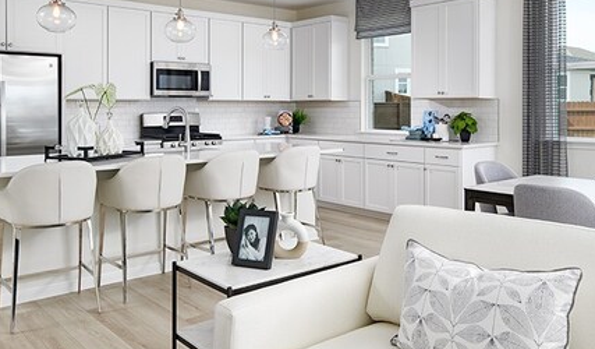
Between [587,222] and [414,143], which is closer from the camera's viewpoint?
[587,222]

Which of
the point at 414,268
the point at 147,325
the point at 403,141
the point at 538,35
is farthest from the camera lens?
the point at 403,141

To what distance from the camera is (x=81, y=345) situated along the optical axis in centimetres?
313

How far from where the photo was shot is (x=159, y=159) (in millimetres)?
3865

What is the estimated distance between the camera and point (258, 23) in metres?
7.62

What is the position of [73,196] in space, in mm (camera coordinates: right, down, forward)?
(-1263, 123, 3520)

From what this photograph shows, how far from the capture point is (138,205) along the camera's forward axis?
12.6ft

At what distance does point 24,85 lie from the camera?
5.58 meters

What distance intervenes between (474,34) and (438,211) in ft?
13.5

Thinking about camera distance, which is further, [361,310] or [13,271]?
[13,271]

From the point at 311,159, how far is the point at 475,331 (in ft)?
10.7

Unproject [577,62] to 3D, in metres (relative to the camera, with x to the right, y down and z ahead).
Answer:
(2.53, -1.02, 5.18)

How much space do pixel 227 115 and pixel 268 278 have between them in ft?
19.3

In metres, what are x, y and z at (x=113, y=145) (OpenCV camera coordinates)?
(-1.25, -0.20, 4.24)

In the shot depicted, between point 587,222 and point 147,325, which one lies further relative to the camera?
point 147,325

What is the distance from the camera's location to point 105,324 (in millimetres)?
3420

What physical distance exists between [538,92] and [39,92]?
4571mm

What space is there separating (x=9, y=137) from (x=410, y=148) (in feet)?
12.3

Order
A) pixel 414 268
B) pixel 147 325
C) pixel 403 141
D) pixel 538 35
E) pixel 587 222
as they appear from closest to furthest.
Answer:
pixel 414 268 < pixel 587 222 < pixel 147 325 < pixel 538 35 < pixel 403 141

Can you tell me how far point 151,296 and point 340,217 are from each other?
319 centimetres

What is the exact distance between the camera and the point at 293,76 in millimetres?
7956

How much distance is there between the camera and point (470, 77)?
18.9ft

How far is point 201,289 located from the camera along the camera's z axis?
403cm
